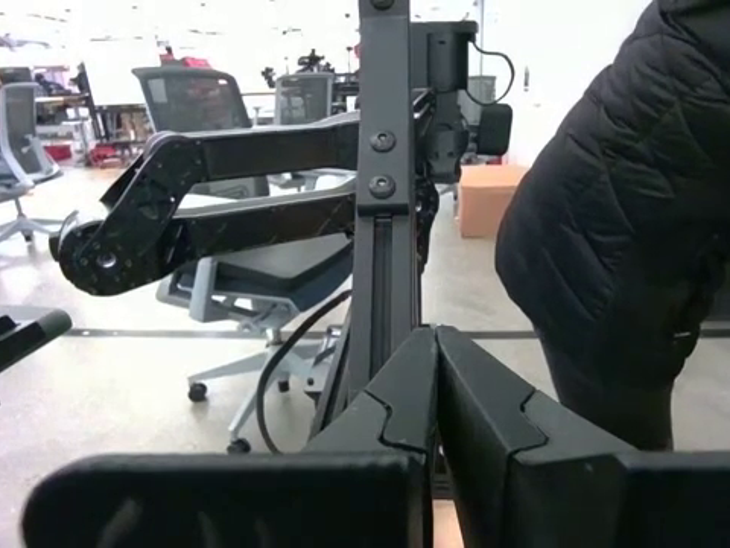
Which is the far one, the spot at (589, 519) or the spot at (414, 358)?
the spot at (414, 358)

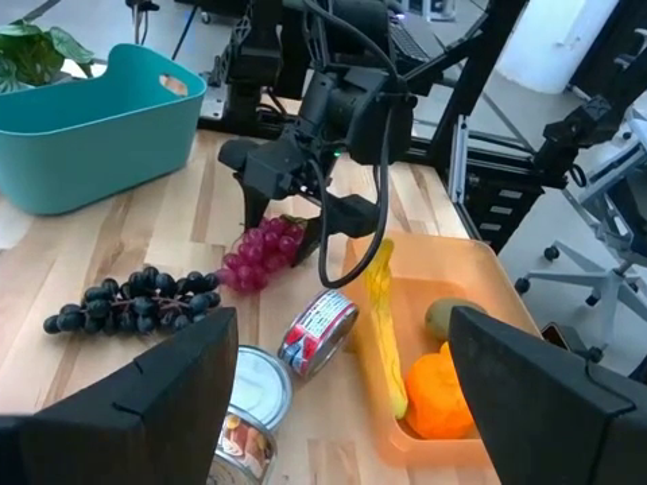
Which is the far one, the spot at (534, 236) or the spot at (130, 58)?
the spot at (534, 236)

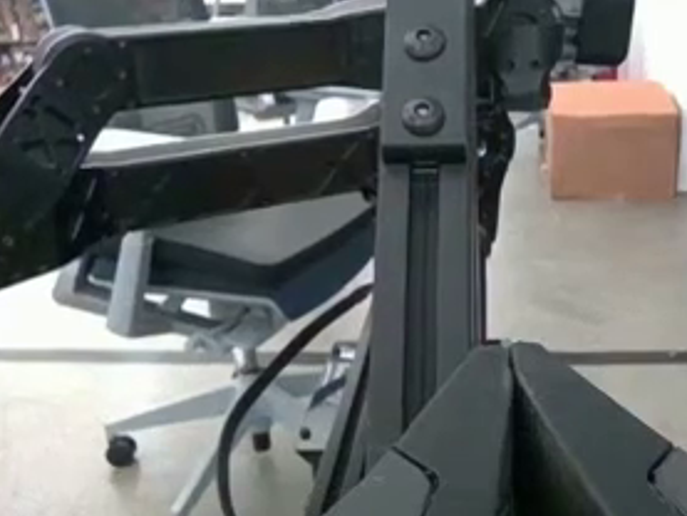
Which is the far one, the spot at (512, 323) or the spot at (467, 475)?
the spot at (512, 323)

